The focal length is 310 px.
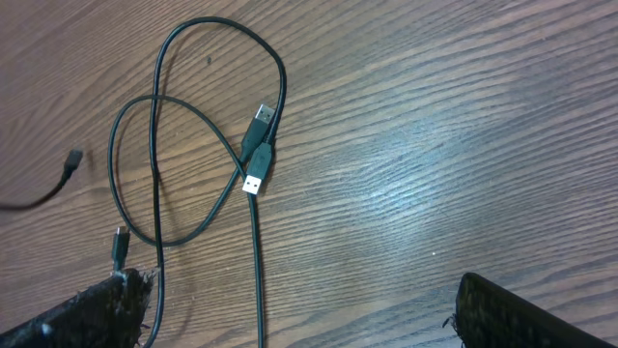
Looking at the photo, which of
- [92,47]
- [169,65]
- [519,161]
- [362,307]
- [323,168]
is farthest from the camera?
[92,47]

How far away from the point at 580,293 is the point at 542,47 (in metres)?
0.15

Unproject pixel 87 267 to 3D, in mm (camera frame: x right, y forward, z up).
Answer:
(-219, 310, -95)

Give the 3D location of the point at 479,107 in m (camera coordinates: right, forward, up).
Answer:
(0.115, 0.206, 0.043)

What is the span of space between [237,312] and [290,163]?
0.12 metres

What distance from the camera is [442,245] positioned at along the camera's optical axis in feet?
0.67

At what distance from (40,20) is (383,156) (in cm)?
46.2

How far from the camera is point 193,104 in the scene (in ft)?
0.95

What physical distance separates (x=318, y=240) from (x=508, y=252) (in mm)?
123

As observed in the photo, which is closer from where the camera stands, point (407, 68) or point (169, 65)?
point (407, 68)

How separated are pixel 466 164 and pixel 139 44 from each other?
33.0 centimetres

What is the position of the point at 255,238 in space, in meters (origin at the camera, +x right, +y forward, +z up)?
(-0.040, 0.248, -0.052)

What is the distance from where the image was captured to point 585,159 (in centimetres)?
18.3

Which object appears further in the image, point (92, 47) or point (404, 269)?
point (92, 47)

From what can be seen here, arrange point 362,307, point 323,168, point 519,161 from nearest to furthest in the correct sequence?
point 519,161 → point 362,307 → point 323,168

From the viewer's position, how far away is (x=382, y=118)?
0.746ft

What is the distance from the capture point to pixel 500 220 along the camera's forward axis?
0.19 meters

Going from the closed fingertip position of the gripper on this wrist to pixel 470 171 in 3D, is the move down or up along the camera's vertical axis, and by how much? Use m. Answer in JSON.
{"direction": "up", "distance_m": 0.035}

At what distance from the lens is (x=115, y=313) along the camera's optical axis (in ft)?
0.26

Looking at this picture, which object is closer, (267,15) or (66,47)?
(267,15)

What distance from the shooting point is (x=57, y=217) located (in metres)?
0.33

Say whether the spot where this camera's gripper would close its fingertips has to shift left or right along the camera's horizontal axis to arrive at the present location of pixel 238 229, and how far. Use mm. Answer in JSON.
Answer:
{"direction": "left", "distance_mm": 55}

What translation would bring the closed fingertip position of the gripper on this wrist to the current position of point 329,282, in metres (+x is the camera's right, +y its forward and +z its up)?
(0.017, 0.131, -0.045)

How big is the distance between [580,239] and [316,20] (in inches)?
9.25

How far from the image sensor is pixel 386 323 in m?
0.21

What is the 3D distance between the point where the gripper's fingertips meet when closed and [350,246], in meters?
0.13

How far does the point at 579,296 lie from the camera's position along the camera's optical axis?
0.18 meters
